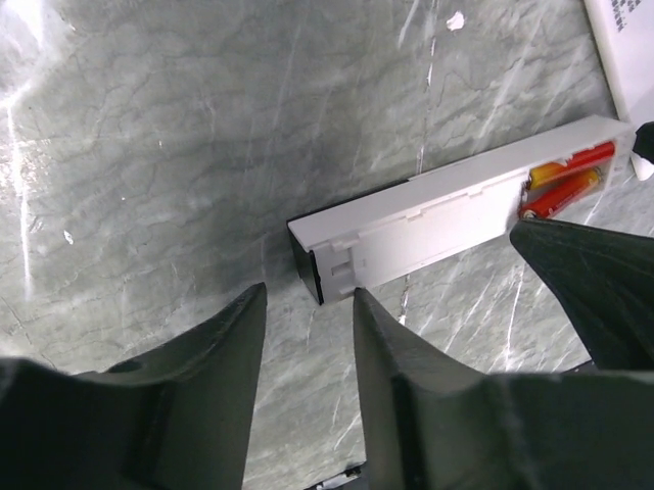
Taking depth into account, the spot at (x=533, y=179) and the spot at (x=90, y=270) are 6.4 in apart.
From the lens, the spot at (x=368, y=181) is about 6.0 in away.
In this image, the depth of the spot at (x=327, y=320) is roughly 7.2 in.
From the lens, the spot at (x=410, y=397) is about 2.0 in away.
In camera coordinates, the spot at (x=43, y=126) has a depth of 4.1 in.
Comparing the spot at (x=533, y=179) and the spot at (x=90, y=270), the smaller distance from the camera belongs to the spot at (x=90, y=270).
The image puts the spot at (x=393, y=364) at a depth of 3.0 in.
Straight-line distance, the spot at (x=410, y=397) to the spot at (x=43, y=126): 4.4 in.
